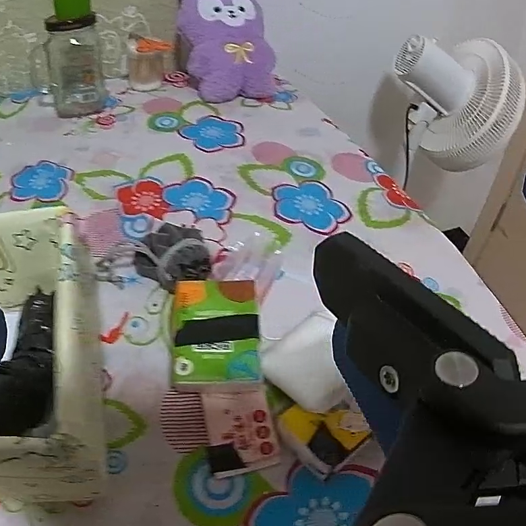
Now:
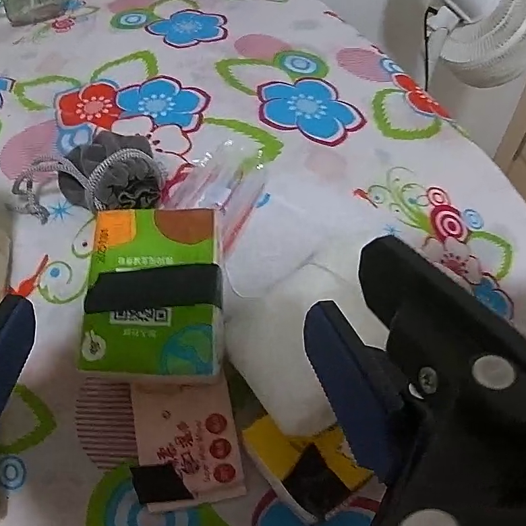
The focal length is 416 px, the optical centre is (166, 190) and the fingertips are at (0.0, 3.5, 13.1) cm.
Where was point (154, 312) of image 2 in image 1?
[221, 344]
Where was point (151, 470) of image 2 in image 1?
[219, 448]
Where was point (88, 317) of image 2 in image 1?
[176, 349]
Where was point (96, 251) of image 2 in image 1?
[178, 307]
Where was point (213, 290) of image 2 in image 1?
[257, 330]
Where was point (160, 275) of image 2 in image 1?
[224, 321]
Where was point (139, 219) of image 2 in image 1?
[208, 287]
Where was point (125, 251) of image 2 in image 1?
[199, 307]
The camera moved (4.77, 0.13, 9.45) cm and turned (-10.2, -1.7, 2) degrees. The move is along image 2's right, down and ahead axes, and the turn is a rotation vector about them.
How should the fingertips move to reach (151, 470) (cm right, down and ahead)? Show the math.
In image 1: (219, 448)
Lens distortion: noticeable, but triangulation still works here
Corrected for the turn = (219, 448) rotated by (10.2, 1.7, -2) degrees = (234, 354)
Disparity in y = 354 − 470 = -116 px
Pixels from centre = 354 − 190 = 164 px
Depth = (focal length × move down − pixels from centre × move ahead) / disparity = (416 × 0.13 − 164 × 9.45) / (-116) = (54.08 − 1549.8) / (-116) = -1495.72 / (-116) = 12.9 cm
Right of the camera ≈ -0.6 cm
Down from the camera ≈ 10.4 cm
From the fingertips = (right, down, depth) − fingertips = (-0.6, 10.4, 12.9) − (0.0, 3.5, 13.1) = (-0.6, 6.9, -0.2) cm
Would closing now pinch that exact spot? no
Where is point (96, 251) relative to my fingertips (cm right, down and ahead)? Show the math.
In image 1: (178, 307)
Lens distortion: small
Corrected for the turn = (178, 307) rotated by (10.2, 1.7, -2) degrees = (192, 230)
Disparity in x = 192 − 96 = 96 px
Pixels from centre = 192 − 166 = 26 px
Depth = (focal length × move right − pixels from centre × move ahead) / disparity = (416 × 4.77 − 26 × 9.45) / 96 = (1984.32 − 245.7) / 96 = 1738.62 / 96 = 18.1 cm
Right of the camera = (x − centre x) × depth / focal length = (96 − 166) × 18.1 / 416 = -3.0 cm
Down from the camera = (y − centre y) × depth / focal length = (251 − 190) × 18.1 / 416 = 2.7 cm
From the fingertips = (right, down, depth) − fingertips = (-3.0, 2.7, 18.1) − (0.0, 3.5, 13.1) = (-3.0, -0.8, 5.0) cm
Would closing now pinch that exact spot? no
